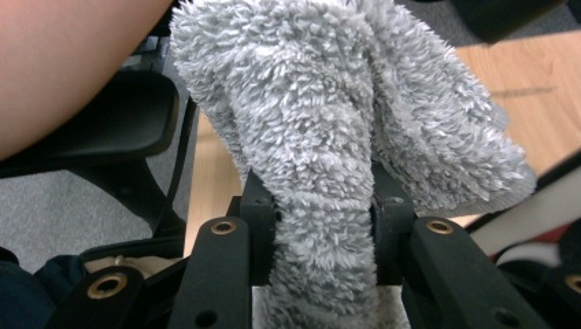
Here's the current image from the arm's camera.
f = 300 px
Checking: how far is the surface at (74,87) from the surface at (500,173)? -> 27.2 cm
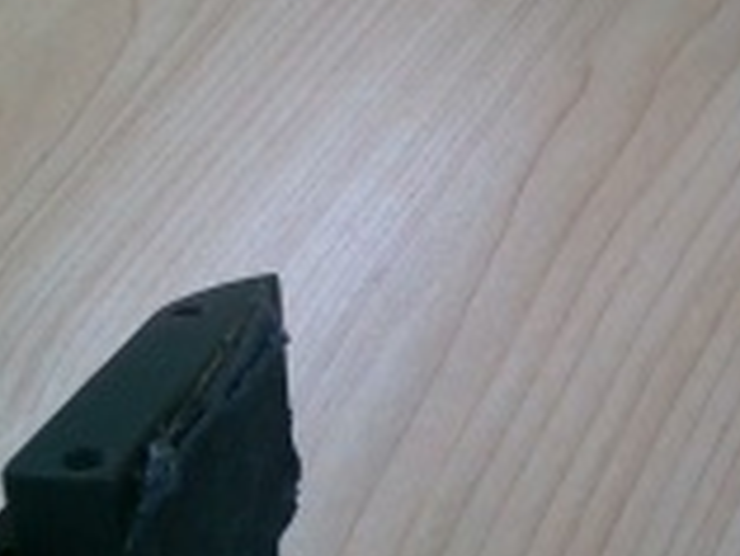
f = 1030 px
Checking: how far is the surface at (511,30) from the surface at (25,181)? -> 11.1 cm
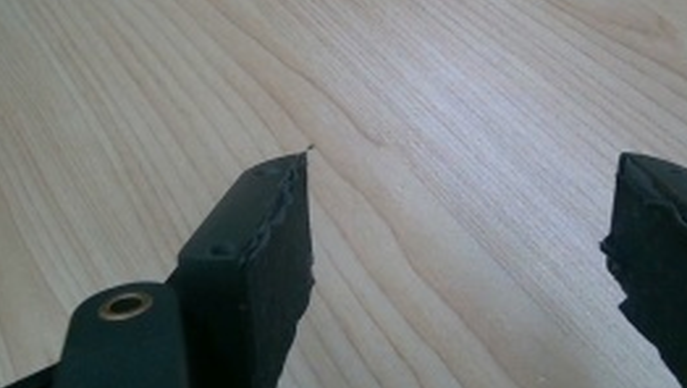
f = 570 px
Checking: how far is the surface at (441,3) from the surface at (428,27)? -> 1.1 cm
